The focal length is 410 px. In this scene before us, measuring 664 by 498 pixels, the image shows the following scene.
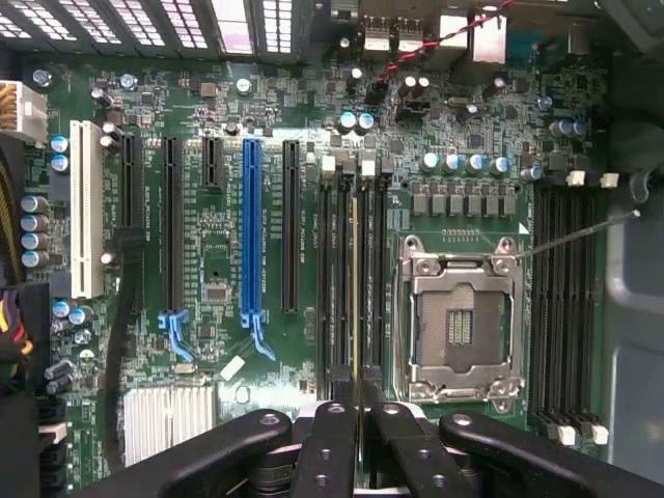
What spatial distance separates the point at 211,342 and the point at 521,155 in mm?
203

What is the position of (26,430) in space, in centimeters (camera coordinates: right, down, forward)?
(-13.6, 7.9, 18.1)

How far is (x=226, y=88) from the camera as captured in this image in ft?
0.71

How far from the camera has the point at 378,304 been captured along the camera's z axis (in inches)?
8.89

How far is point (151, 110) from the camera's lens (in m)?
0.21

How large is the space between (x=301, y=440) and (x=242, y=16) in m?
0.17

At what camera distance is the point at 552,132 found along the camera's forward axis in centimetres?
23.6

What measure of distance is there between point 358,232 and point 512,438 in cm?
14.3

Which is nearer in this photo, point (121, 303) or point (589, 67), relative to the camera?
point (121, 303)

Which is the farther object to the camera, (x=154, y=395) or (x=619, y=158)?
(x=619, y=158)

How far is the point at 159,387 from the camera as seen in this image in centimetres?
21.7

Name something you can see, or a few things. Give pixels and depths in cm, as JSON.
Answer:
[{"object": "motherboard", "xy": [311, 208], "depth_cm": 22.3}, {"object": "empty CPU socket", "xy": [460, 323], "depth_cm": 23.2}]

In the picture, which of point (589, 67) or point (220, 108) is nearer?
point (220, 108)

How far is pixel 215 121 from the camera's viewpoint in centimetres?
21.6

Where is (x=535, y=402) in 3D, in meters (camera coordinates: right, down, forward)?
(0.119, 0.086, 0.236)

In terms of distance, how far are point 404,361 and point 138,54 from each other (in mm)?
215

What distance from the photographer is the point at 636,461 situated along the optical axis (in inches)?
8.87

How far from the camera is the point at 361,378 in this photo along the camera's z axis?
143mm
